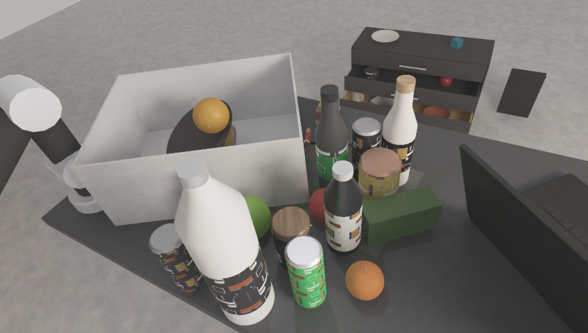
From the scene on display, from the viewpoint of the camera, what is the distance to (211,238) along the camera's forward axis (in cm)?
40.0

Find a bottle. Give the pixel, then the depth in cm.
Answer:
[329, 135], 63.1 cm

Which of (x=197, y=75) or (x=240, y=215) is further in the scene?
(x=197, y=75)

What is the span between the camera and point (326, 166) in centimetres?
68.3

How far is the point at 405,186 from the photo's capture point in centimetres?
72.8

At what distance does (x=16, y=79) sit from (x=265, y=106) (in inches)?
19.64

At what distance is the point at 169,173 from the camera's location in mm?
642

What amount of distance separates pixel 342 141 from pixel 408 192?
0.481 feet

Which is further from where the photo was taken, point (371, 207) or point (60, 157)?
point (60, 157)

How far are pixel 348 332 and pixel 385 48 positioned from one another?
5.741 ft

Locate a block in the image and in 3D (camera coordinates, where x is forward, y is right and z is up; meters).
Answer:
[399, 215], at (0.602, 0.177, -0.082)

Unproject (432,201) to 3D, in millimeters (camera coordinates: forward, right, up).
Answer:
(615, 236, -60)

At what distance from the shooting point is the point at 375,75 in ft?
6.96

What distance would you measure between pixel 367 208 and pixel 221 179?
26.8cm

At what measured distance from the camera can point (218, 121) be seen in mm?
717

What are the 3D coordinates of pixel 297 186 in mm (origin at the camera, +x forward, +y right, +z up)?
(691, 7, -39)

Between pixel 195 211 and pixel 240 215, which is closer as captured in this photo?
pixel 195 211

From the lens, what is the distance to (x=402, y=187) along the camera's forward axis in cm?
72.7

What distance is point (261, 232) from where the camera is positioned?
0.64 m
